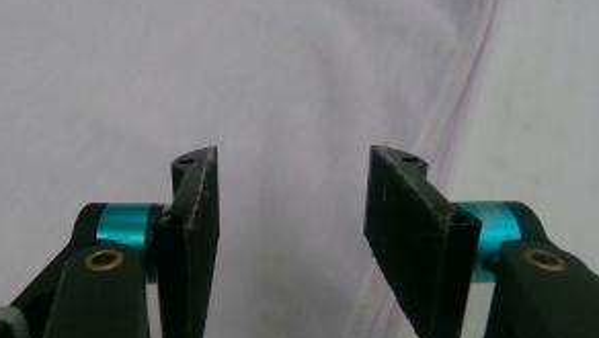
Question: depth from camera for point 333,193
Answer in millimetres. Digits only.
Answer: 163

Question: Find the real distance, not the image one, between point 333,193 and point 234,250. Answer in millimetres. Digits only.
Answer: 41

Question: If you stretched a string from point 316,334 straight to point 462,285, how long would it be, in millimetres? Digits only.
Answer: 73

